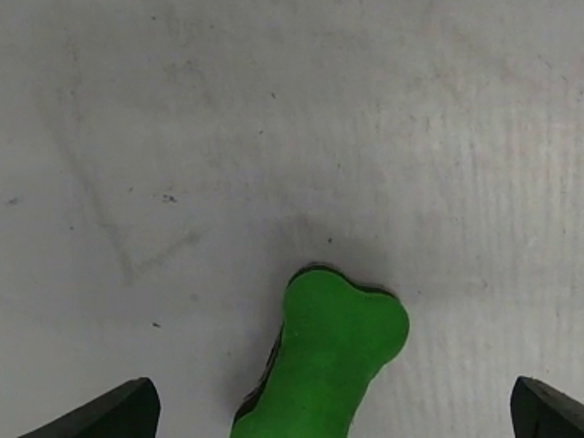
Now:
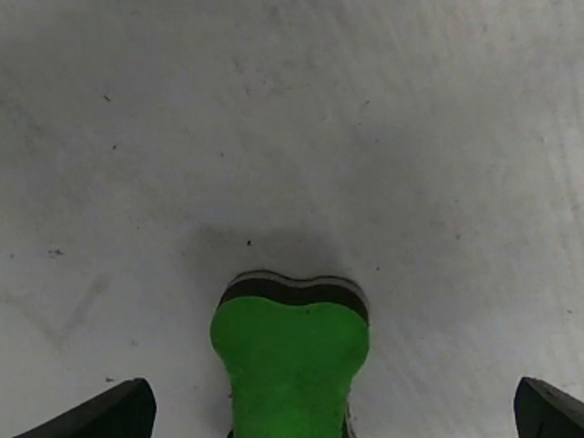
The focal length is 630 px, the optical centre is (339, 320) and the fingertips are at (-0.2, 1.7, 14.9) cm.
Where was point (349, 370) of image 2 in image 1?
[382, 358]
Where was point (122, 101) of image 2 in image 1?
[283, 101]
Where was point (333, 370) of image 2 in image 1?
[369, 354]
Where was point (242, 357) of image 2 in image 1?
[302, 321]
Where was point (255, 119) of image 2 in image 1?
[374, 148]
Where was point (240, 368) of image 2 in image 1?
[296, 331]
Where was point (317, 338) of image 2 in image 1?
[368, 322]
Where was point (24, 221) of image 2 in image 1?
[158, 165]
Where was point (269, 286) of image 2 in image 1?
[340, 274]
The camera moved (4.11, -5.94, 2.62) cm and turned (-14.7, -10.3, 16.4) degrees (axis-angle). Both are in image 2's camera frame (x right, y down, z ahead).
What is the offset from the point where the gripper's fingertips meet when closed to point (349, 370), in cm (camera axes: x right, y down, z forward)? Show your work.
In image 1: (382, 358)
Lens distortion: small
Corrected for the turn = (382, 358) rotated by (14.7, 10.3, -16.4) degrees = (485, 164)
Shift in y = 164 - 370 = -206 px
Pixels from centre = 164 - 320 = -156 px
Depth = (focal length * move down - pixels from centre * move ahead) / shift = (630 * (-5.94) - (-156) * 2.62) / (-206) = (-3742.2 - (-408.72)) / (-206) = -3333.48 / (-206) = 16.2 cm
Right of the camera = (x - centre x) * depth / focal length = (349 - 339) * 16.2 / 630 = 0.3 cm
Down from the camera = (y - centre y) * depth / focal length = (370 - 320) * 16.2 / 630 = 1.3 cm
Offset = (right, down, depth) - fingertips = (0.3, 1.3, 16.2) - (-0.2, 1.7, 14.9) = (0.5, -0.4, 1.3) cm
Would the fingertips close on that exact spot? maybe
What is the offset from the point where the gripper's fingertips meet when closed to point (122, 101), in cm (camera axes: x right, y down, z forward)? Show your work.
In image 1: (283, 101)
Lens distortion: small
Corrected for the turn = (283, 101) rotated by (14.7, 10.3, -16.4) degrees = (304, -85)
Shift in y = -85 - 101 = -186 px
Pixels from centre = -85 - 320 = -405 px
Depth = (focal length * move down - pixels from centre * move ahead) / shift = (630 * (-5.94) - (-405) * 2.62) / (-186) = (-3742.2 - (-1061.1)) / (-186) = -2681.1 / (-186) = 14.4 cm
Right of the camera = (x - centre x) * depth / focal length = (122 - 339) * 14.4 / 630 = -5.0 cm
Down from the camera = (y - centre y) * depth / focal length = (101 - 320) * 14.4 / 630 = -5.0 cm
Offset = (right, down, depth) - fingertips = (-5.0, -5.0, 14.4) - (-0.2, 1.7, 14.9) = (-4.8, -6.7, -0.5) cm
Would the fingertips close on that exact spot? no
